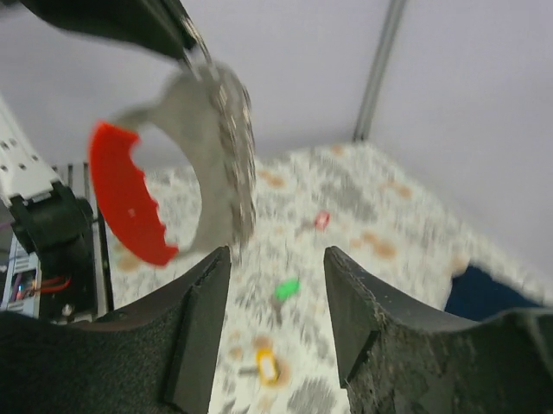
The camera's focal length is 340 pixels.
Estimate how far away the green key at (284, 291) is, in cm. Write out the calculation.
True size ≈ 4.8 cm
Edges: (275, 298), (298, 281)
Size in the image = √((298 − 275)² + (298 − 281)²) = 29 px
Distance = focal length × true size ÷ size in the image = 340 × 4.8 ÷ 29 = 56.3 cm
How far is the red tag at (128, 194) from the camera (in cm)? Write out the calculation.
True size ≈ 2.2 cm
Edges: (98, 205), (146, 189)
Size in the image = √((146 − 98)² + (205 − 189)²) = 51 px
Distance = focal length × true size ÷ size in the image = 340 × 2.2 ÷ 51 = 14.7 cm
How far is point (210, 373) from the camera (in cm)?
11.1
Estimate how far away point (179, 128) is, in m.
0.169
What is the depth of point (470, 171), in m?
0.727
